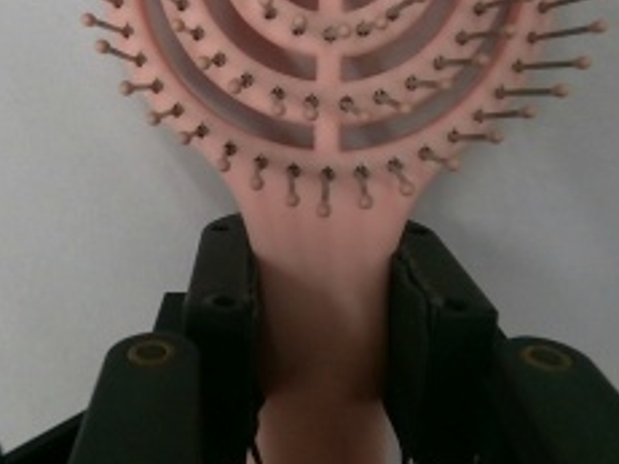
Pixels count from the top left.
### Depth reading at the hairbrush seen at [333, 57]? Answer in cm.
6.9 cm

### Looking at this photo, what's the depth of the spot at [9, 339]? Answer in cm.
10.9 cm

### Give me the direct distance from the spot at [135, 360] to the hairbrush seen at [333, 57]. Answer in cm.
4.1 cm

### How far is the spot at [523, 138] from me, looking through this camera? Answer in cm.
10.4 cm

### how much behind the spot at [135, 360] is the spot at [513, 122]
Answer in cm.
4.2 cm

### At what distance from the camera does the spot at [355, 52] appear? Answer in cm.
6.9 cm

